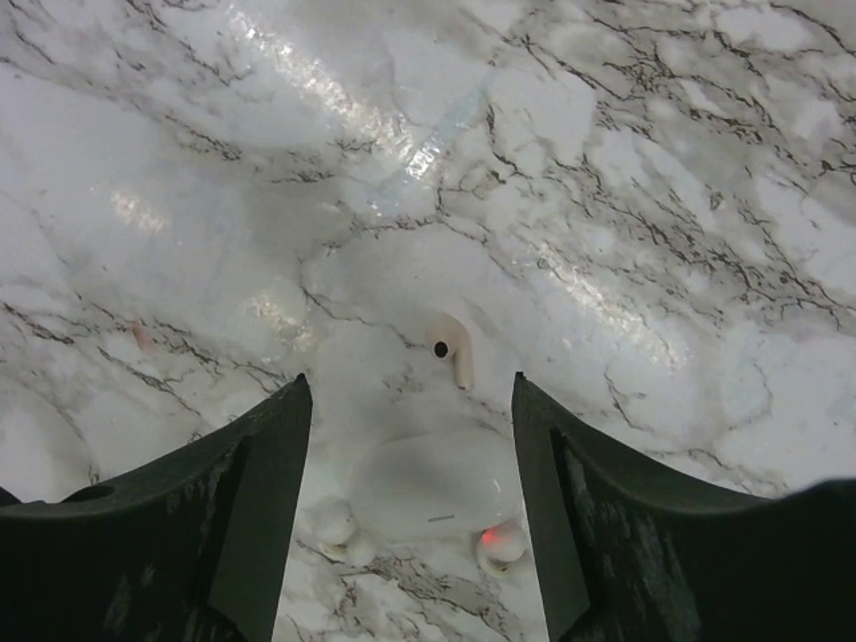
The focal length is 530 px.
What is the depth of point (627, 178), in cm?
19.9
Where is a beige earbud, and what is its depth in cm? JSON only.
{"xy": [447, 333], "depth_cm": 20.8}
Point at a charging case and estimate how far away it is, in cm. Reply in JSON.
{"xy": [435, 484], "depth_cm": 21.6}
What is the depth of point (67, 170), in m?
0.199
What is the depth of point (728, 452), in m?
0.214
